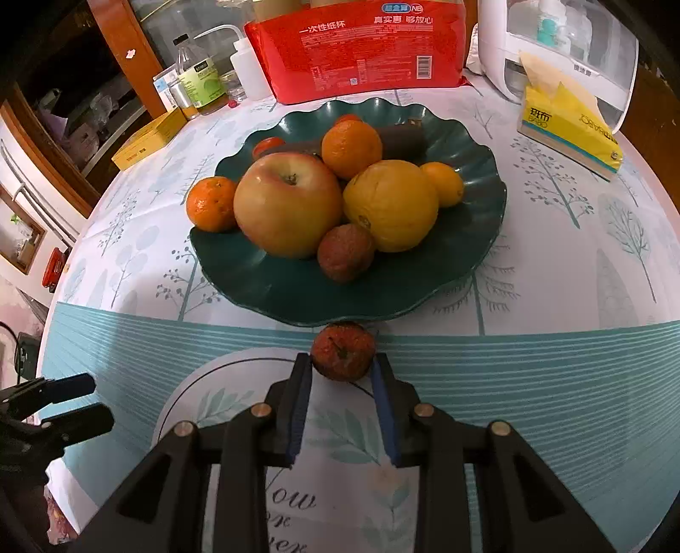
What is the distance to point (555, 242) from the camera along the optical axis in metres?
0.143

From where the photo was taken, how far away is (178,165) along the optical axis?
0.292m

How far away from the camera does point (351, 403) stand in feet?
0.421

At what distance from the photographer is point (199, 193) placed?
15.8cm

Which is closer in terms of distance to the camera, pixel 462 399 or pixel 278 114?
pixel 462 399

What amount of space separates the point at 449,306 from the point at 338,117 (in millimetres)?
216

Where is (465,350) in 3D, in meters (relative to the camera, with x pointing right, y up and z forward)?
(0.068, -0.032, 0.128)

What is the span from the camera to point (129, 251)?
0.230 m

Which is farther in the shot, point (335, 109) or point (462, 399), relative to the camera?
point (335, 109)

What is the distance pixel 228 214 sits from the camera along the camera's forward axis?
0.545ft

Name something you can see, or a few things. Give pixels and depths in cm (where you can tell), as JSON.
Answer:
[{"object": "apple", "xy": [287, 204], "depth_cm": 12.3}, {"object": "dark green wavy plate", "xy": [475, 264], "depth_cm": 12.3}, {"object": "small red-brown fruit", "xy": [347, 252], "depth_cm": 13.0}, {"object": "white appliance", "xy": [565, 43]}, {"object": "yellow citrus", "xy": [391, 204], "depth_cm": 12.3}, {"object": "red paper-cup package", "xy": [357, 51]}]

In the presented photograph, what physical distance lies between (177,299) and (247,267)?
0.250 feet

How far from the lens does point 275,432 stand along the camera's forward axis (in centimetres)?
7.0

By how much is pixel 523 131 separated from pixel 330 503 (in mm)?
373

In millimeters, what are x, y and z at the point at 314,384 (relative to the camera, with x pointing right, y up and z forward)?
(-15, -50, 136)

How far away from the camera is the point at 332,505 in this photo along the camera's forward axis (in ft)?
0.342

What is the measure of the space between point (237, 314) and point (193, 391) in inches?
2.48

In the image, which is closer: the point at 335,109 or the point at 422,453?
the point at 422,453
